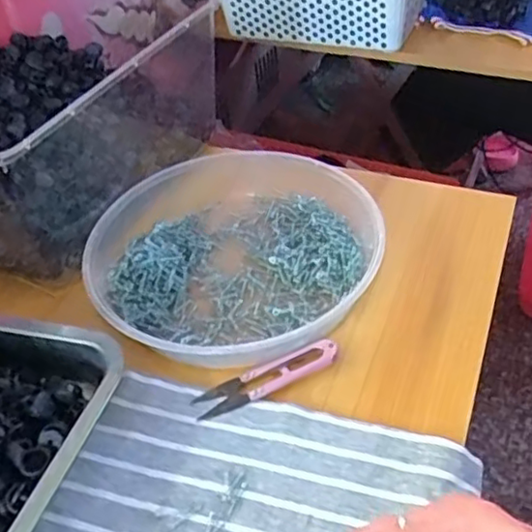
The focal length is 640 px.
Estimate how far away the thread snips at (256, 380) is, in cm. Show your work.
Opposite edges: (194, 404), (336, 344)
Actual span ≈ 10.4 cm
Apparent span = √((336 − 194)² + (404 − 344)²) = 154 px
Depth = focal length × actual span / apparent span = 640 × 10.4 / 154 = 43.2 cm
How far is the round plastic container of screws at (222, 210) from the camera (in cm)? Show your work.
Opposite edges: (81, 256), (384, 254)
Actual span ≈ 24.1 cm
Apparent span = √((384 − 81)² + (256 − 254)²) = 303 px
Depth = focal length × actual span / apparent span = 640 × 24.1 / 303 = 50.9 cm
